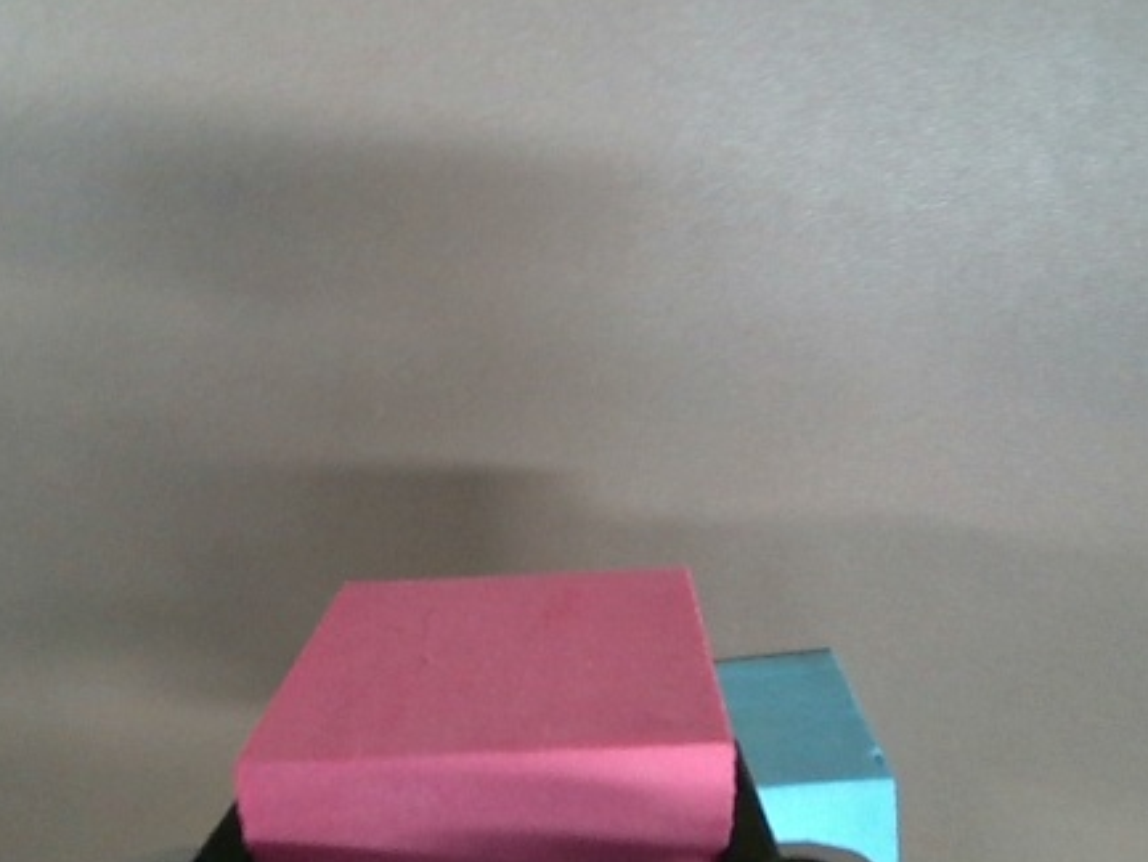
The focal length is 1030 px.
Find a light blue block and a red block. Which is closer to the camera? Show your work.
Light blue block: pixel (823, 778), depth: about 20.6 cm
Red block: pixel (489, 765), depth: about 11.9 cm
Compare the depths: 11.9 < 20.6
Closer: red block
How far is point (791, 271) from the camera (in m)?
0.23
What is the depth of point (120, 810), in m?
0.27
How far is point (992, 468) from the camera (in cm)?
24.3
